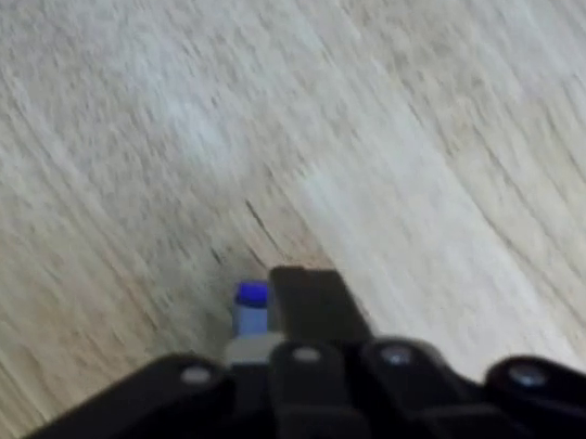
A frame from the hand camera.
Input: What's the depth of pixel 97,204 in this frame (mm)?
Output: 261 mm
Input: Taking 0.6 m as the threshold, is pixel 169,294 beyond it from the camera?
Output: No
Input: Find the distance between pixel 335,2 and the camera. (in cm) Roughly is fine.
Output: 27 cm
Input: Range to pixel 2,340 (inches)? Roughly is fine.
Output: 10 in
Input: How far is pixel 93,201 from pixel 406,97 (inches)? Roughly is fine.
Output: 4 in
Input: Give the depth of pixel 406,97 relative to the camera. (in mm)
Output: 276 mm
